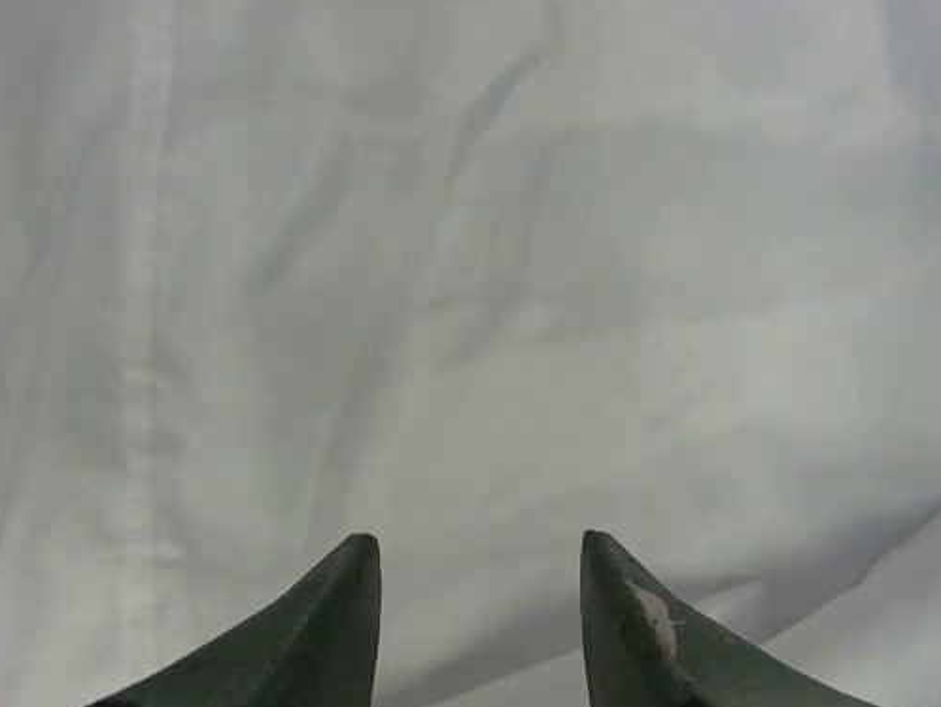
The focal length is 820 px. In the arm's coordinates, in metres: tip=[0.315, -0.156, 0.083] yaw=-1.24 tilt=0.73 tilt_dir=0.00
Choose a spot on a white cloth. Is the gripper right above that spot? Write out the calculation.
White cloth: pixel (199, 278)
Spot straight below the gripper: (402, 469)
Offset right in the image ≈ -0.048 m
Offset up in the image ≈ 0.049 m
Image right, in the arm's axes = (cos(yaw), sin(yaw)) = (cos(-1.24), sin(-1.24)) = (0.325, -0.946)
Image up, in the arm's axes = (-sin(yaw), cos(yaw)) = (0.946, 0.325)
Move = offset right * image right + offset up * image up = -0.048 * (0.325, -0.946) + 0.049 * (0.946, 0.325) = (0.031, 0.061) m
Target = tip + move = (0.315, -0.156) + (0.031, 0.061) = (0.346, -0.095) m
Distance to move = sqrt(0.031^2 + 0.061^2) = 0.068 m
Lined up (within 0.02 m)? 0.068 >= 0.02, so no
